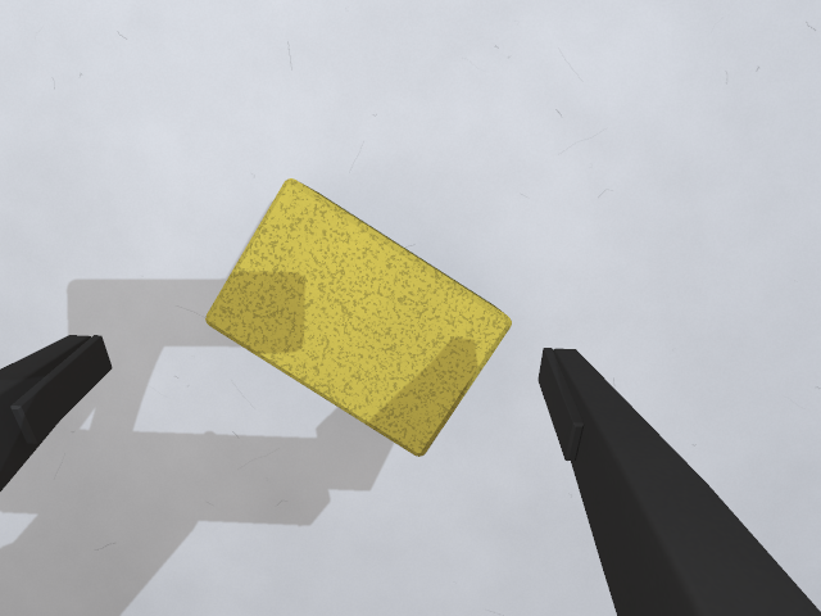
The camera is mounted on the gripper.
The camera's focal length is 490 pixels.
Operator: Follow the gripper's pointing line: does it get within 3 cm of the sponge at x=357, y=317?
Robot: yep
Operator: Give the along-axis distance from the fingertip plane to the sponge at x=357, y=317. (Unit: centimeters)
Robot: approx. 4.2 cm
Operator: How should I move, left or right, to get my gripper in line with the point at x=812, y=547?
Robot: right
Operator: What is the separation between the fingertips and the point at x=563, y=127 (centimeters)?
Robot: approx. 13.2 cm
Operator: How far must the jaws travel forward to reach the level of the point at x=459, y=40 (centimeters)?
Robot: approx. 11.1 cm
Operator: For a straight-on approach to the point at x=459, y=40, what lateral and vertical repositioning does the gripper need first (centimeters)?
Robot: 3.7 cm right, 6.9 cm up
Operator: on the wrist cam picture how far up or down is the point at x=812, y=547 from where the fingers aim
(Unit: centimeters)
Robot: 11.3 cm down
